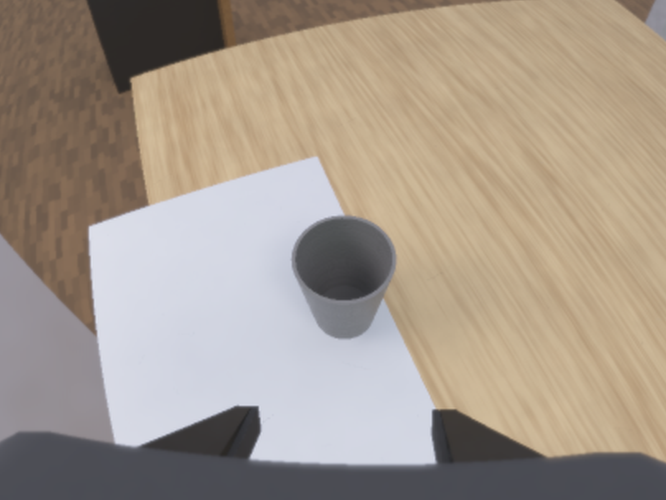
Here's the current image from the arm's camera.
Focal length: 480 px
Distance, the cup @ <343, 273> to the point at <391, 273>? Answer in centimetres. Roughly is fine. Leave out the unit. 9
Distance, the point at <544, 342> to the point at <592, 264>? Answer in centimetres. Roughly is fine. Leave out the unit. 12
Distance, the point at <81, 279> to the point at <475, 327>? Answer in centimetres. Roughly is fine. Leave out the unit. 125
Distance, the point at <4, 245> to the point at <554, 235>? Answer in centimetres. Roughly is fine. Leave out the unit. 93
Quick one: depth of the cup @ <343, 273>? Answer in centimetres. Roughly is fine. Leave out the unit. 44
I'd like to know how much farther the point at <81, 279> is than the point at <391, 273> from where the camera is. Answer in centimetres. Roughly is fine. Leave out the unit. 96
